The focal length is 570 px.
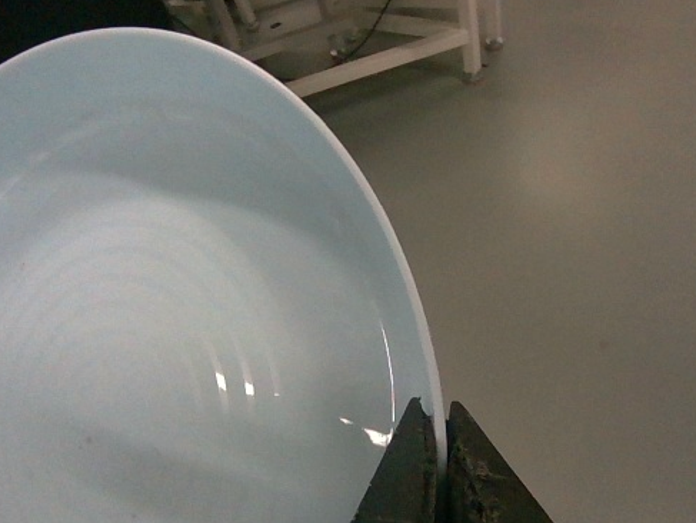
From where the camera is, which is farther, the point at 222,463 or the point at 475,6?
the point at 475,6

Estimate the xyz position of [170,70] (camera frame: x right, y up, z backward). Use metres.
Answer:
(-0.038, 0.041, -0.127)

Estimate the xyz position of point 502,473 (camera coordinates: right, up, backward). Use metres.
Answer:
(0.021, -0.029, -0.076)

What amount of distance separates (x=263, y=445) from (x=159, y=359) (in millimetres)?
33

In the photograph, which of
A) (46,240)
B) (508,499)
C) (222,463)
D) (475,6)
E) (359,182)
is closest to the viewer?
(508,499)

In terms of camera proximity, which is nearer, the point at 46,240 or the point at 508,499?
the point at 508,499

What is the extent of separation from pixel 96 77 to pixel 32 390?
0.079 metres

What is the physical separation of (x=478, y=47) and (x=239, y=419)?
5.874 feet

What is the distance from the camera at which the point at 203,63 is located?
12.1 centimetres

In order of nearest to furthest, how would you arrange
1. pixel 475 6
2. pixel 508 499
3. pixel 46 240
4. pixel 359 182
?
pixel 508 499
pixel 359 182
pixel 46 240
pixel 475 6

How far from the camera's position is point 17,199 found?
0.505ft

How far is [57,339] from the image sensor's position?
0.480 feet

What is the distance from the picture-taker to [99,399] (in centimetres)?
13.9

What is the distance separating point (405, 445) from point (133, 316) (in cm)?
8.4

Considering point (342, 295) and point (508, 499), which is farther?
point (342, 295)

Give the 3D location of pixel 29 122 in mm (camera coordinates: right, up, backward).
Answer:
(-76, 33, -144)

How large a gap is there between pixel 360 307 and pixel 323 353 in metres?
0.013

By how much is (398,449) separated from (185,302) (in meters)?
0.072

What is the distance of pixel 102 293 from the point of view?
14.3 centimetres

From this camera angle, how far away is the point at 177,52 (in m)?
0.122

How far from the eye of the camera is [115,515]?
13.3cm

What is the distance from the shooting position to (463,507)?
7.6cm

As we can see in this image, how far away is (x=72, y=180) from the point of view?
149mm
